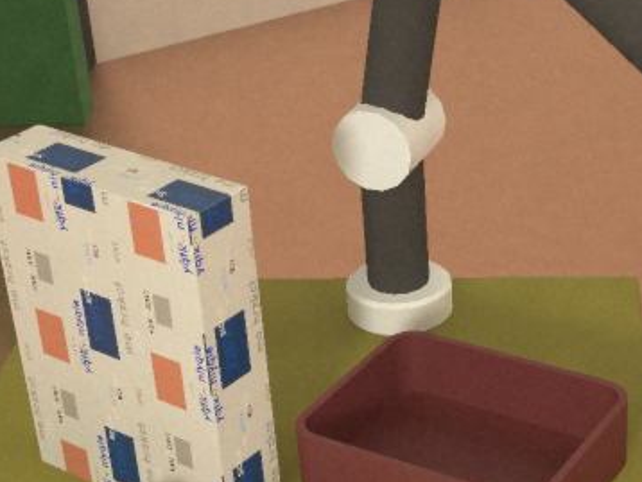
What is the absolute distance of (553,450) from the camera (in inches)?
50.15

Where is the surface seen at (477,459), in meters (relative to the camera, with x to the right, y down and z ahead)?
(0.126, 0.176, 1.272)

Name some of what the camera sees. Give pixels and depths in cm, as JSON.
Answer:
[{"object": "box", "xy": [138, 325], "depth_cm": 116.2}, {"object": "bin", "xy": [465, 438], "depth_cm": 130.0}]

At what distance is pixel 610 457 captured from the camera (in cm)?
122.0

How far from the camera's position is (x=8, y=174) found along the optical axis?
46.75 inches

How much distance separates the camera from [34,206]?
1183 millimetres

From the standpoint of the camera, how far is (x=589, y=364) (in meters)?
1.389

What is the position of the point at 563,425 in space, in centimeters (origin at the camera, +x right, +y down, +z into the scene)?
(19.9, 15.1, 129.2)

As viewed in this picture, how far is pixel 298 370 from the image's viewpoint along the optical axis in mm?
1420

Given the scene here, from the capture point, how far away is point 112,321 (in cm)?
118.1

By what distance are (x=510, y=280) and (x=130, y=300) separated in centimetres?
49.4

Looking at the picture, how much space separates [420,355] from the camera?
53.10 inches
